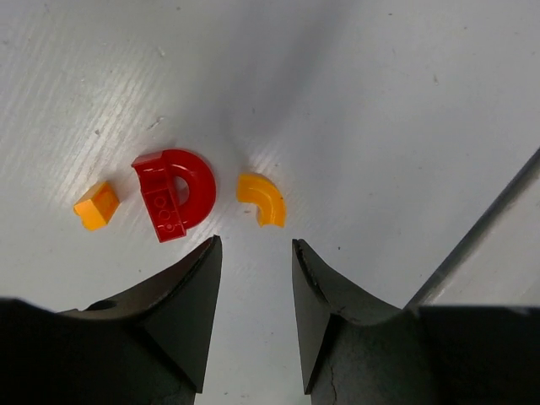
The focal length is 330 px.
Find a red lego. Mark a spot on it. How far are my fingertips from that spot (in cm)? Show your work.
Where the fingertips would meet: pixel (255, 243), depth: about 14.9 cm
Red lego: pixel (158, 168), depth: about 18.2 cm
Ahead = object depth - fingertip depth = 18.2 - 14.9 = 3.3 cm
Right of the fingertips: about -5.5 cm
Down from the fingertips: about -3.8 cm
Straight-line distance = sqrt(ahead^2 + right^2 + down^2) = sqrt(3.3^2 + (-5.5)^2 + (-3.8)^2) = 7.5 cm
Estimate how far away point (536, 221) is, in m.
0.27
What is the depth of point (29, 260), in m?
0.20
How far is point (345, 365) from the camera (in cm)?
5.5
